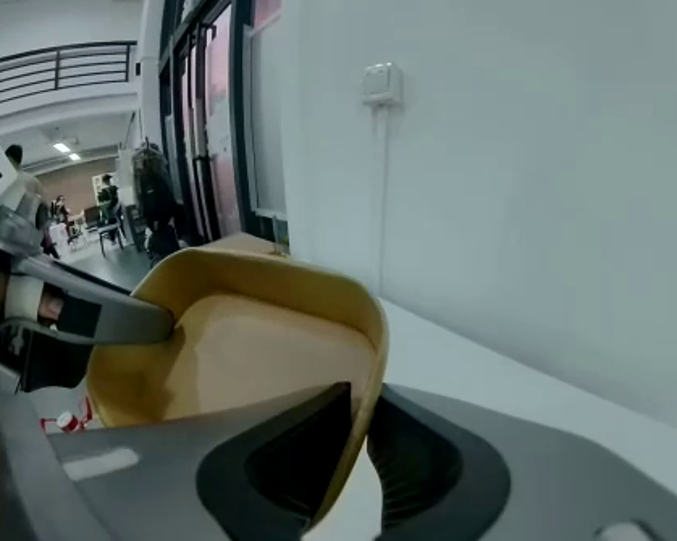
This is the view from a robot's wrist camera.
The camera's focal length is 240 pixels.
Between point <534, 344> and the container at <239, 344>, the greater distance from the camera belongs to point <534, 344>.
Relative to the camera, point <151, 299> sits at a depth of 158 millimetres.
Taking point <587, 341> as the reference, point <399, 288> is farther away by 292 millimetres.
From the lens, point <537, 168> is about 308 millimetres away.
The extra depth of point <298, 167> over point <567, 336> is 378 millimetres.
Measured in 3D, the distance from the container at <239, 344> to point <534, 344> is 510 millimetres.
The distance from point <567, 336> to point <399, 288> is 385 millimetres.
